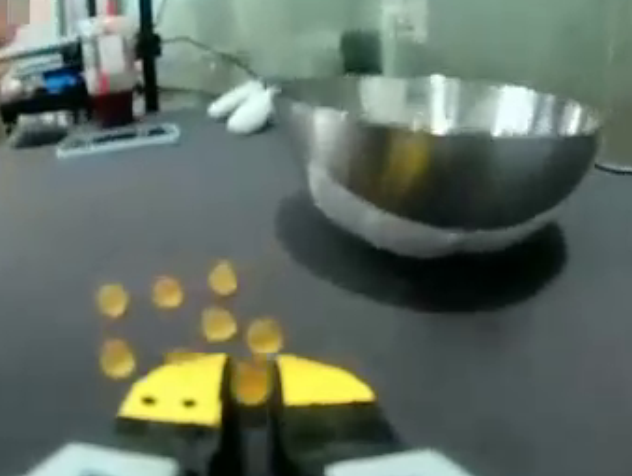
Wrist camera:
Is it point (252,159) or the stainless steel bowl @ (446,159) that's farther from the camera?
Point (252,159) is farther.
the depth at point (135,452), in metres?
That's 0.060 metres.
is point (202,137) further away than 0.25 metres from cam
yes
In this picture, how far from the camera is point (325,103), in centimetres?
The depth is 26.6 centimetres.
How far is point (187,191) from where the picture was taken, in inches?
It's roughly 12.8 inches from the lens.
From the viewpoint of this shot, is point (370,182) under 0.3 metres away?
yes
